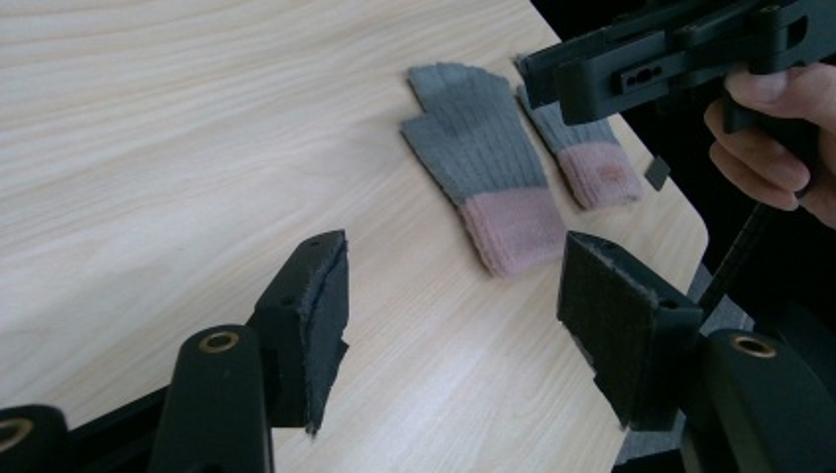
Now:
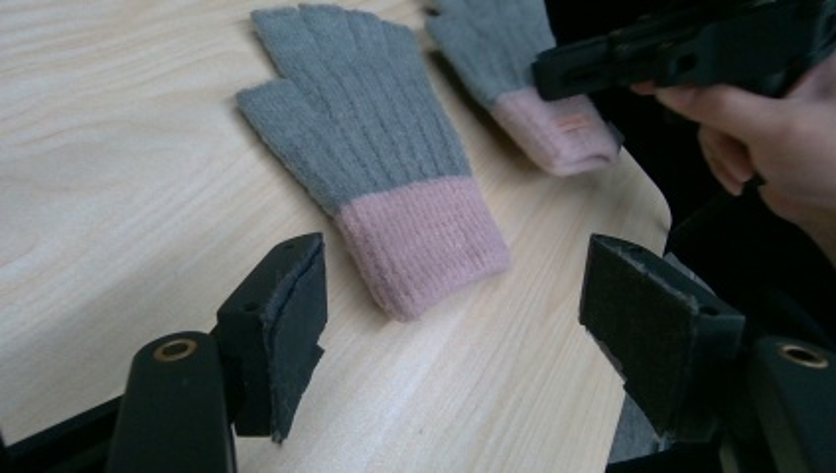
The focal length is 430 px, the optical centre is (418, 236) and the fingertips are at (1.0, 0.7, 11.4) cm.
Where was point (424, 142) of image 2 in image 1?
[517, 161]
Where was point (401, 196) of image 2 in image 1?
[503, 196]
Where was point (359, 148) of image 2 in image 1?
[475, 163]
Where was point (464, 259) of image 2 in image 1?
[543, 242]
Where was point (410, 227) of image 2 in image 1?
[509, 217]
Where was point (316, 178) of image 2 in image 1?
[450, 179]
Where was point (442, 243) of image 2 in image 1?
[529, 230]
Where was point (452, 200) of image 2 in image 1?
[535, 203]
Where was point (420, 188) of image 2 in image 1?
[514, 192]
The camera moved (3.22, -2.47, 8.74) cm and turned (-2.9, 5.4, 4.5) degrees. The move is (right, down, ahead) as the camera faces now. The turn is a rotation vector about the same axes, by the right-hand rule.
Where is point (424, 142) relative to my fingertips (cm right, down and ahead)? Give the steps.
Match in image 1: (517, 161)
Lens distortion: small
Without the rotation = (517, 161) rotated by (2.9, -5.4, -4.5) degrees = (469, 134)
Parallax in x = 469 - 424 = 45 px
Pixels from centre = 469 - 418 = 51 px
Depth = (focal length * move right - pixels from centre * move ahead) / parallax = (430 * 3.22 - 51 * 8.74) / 45 = (1384.6 - 445.74) / 45 = 938.86 / 45 = 20.9 cm
Right of the camera = (x - centre x) * depth / focal length = (424 - 418) * 20.9 / 430 = 0.3 cm
Down from the camera = (y - centre y) * depth / focal length = (142 - 236) * 20.9 / 430 = -4.6 cm
From the fingertips = (right, down, depth) - fingertips = (0.3, -4.6, 20.9) - (1.0, 0.7, 11.4) = (-0.7, -5.3, 9.5) cm
Would the fingertips close on that exact spot? no
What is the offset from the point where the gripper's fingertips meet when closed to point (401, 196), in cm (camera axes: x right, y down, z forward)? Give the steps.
Match in image 1: (503, 196)
Lens distortion: small
Without the rotation = (503, 196) rotated by (2.9, -5.4, -4.5) degrees = (458, 170)
Parallax in x = 458 - 401 = 57 px
Pixels from centre = 458 - 418 = 40 px
Depth = (focal length * move right - pixels from centre * move ahead) / parallax = (430 * 3.22 - 40 * 8.74) / 57 = (1384.6 - 349.6) / 57 = 1035 / 57 = 18.2 cm
Right of the camera = (x - centre x) * depth / focal length = (401 - 418) * 18.2 / 430 = -0.7 cm
Down from the camera = (y - centre y) * depth / focal length = (196 - 236) * 18.2 / 430 = -1.7 cm
From the fingertips = (right, down, depth) - fingertips = (-0.7, -1.7, 18.2) - (1.0, 0.7, 11.4) = (-1.7, -2.4, 6.8) cm
Would the fingertips close on that exact spot? no
